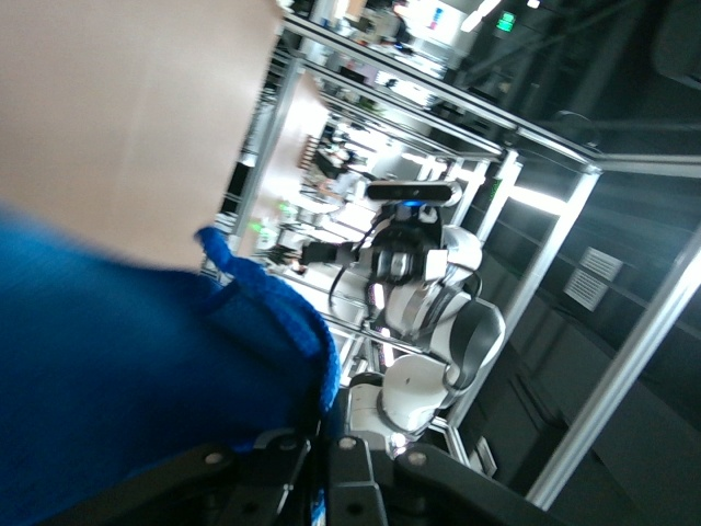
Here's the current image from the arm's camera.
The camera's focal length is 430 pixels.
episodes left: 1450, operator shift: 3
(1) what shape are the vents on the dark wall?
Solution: They're rectangular.
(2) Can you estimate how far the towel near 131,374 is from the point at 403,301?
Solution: Close to 28.3 centimeters.
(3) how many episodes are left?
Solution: 1450 episodes
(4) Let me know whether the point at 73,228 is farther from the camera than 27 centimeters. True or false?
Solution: true
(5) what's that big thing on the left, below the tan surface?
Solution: It's a blue cloth, probably a towel.
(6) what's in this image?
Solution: A tilted wrist-camera view of a gripper holding fabric next to a tabletop, with a robot arm and metal framing behind it in a large indoor workspace.
